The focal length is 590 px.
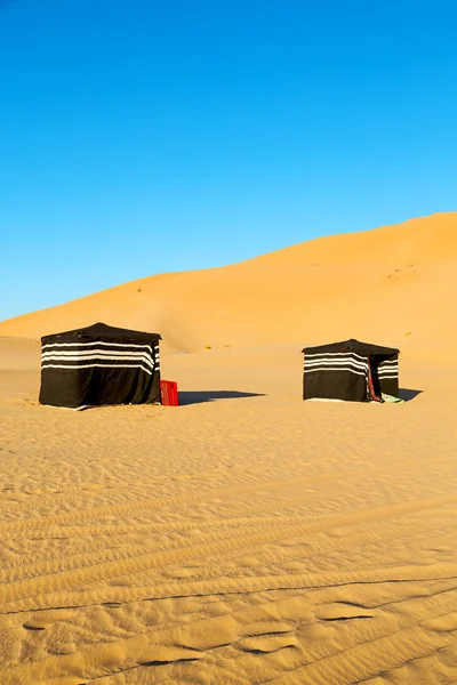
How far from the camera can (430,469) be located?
8.27 metres

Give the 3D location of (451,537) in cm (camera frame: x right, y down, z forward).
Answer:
(202, 176, 530)

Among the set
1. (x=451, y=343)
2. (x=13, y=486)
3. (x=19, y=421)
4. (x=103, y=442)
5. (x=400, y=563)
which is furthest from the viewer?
(x=451, y=343)

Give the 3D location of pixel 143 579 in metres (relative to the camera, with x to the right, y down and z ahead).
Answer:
(-0.63, 1.76, 4.35)

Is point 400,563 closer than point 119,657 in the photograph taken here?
No

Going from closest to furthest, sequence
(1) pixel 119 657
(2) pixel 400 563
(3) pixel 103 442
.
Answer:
(1) pixel 119 657
(2) pixel 400 563
(3) pixel 103 442

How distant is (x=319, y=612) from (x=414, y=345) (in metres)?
37.2

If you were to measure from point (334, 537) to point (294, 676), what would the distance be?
2.30 meters

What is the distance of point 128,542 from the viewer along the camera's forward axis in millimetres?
5141

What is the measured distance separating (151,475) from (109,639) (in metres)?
4.42

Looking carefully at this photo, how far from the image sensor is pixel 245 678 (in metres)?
3.07

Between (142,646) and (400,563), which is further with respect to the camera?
(400,563)

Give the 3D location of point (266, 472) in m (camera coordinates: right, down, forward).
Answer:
(0.53, 1.79, 8.12)

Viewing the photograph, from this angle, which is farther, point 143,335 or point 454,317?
point 454,317

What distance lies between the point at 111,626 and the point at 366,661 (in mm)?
1525

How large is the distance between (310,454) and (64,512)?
4.55 m

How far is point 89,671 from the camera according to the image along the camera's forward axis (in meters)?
3.13

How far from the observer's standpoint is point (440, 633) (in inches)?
139

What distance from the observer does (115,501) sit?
6.49m

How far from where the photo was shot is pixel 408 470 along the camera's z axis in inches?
323

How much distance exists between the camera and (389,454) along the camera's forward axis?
951 centimetres

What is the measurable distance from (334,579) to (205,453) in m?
5.37

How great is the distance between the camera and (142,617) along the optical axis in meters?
3.73
